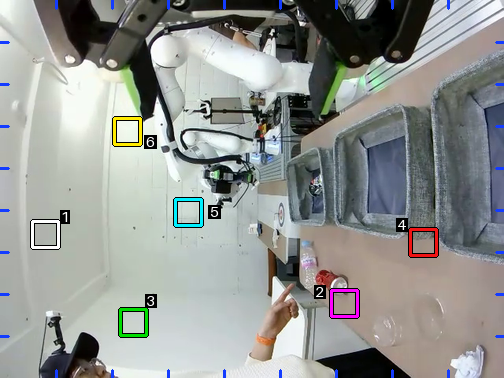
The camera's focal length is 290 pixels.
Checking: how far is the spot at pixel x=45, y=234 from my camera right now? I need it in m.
About 2.00 metres
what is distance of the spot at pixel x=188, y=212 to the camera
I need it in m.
About 3.58 metres
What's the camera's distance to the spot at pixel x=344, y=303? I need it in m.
About 0.73 metres
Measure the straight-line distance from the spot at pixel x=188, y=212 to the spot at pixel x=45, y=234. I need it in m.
About 1.86 metres
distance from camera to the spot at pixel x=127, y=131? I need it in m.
About 3.46 metres
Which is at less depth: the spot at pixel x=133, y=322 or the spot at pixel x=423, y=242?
The spot at pixel x=423, y=242
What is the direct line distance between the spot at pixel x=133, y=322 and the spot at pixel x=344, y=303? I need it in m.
About 2.61 metres
